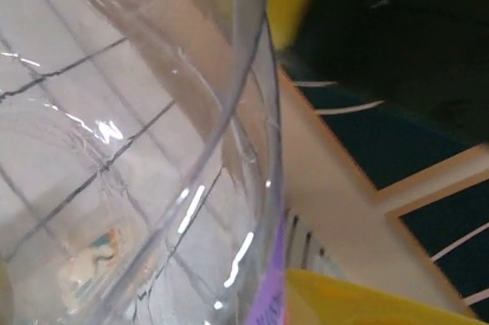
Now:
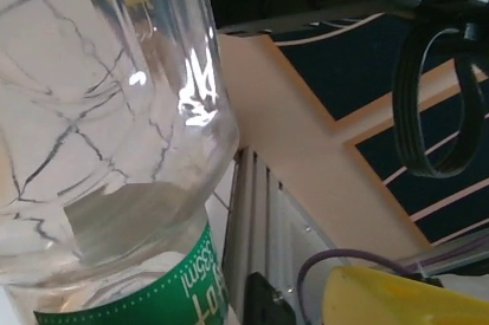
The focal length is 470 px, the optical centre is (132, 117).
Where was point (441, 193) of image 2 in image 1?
out of view
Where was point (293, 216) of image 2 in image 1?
hidden
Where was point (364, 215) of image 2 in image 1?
[410, 292]
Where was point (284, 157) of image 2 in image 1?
[325, 223]
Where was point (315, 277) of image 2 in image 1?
out of view
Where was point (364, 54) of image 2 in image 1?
[403, 126]
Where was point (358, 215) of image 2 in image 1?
[404, 291]
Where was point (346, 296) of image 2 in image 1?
on the gripper
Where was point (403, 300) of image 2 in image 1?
on the gripper
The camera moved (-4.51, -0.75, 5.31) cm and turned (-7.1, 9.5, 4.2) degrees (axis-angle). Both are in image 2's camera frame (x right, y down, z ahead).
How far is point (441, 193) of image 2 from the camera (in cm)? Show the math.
Match in image 1: out of view, so can't triangulate
Estimated depth ≈ 60.8 cm
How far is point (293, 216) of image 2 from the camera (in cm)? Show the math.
Match in image 1: hidden, so can't triangulate
Estimated depth ≈ 62.8 cm
